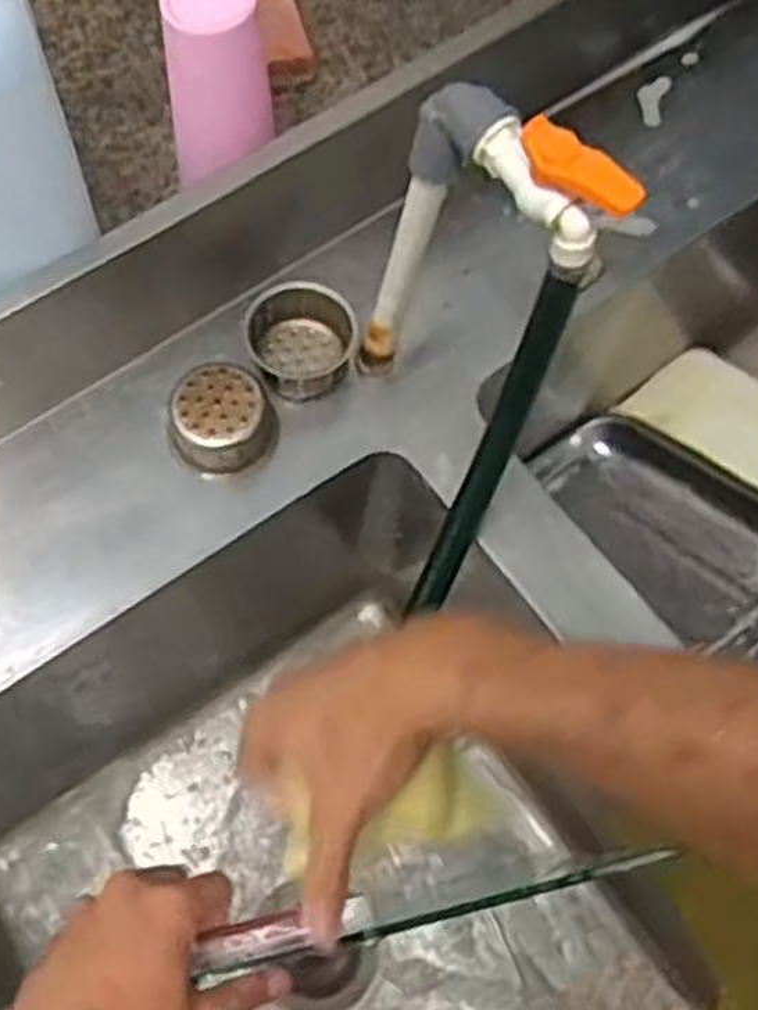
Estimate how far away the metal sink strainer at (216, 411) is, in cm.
69.6
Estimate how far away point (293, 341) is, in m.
0.70
